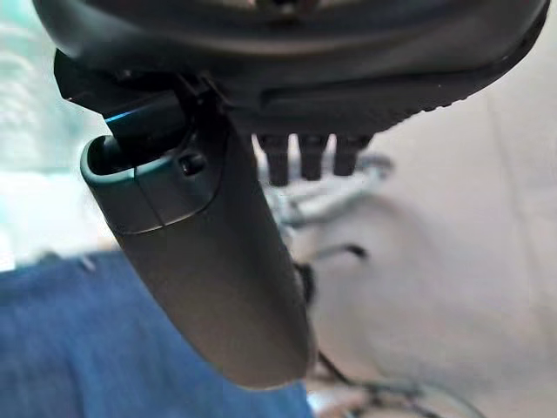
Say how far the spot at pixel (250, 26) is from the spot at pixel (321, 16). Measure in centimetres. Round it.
1 centimetre.
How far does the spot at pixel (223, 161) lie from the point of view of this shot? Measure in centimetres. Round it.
6 centimetres.
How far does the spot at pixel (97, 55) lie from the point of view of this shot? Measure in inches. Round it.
2 inches.
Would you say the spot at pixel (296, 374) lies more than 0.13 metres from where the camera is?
No.
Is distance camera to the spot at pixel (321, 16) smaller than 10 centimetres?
Yes.
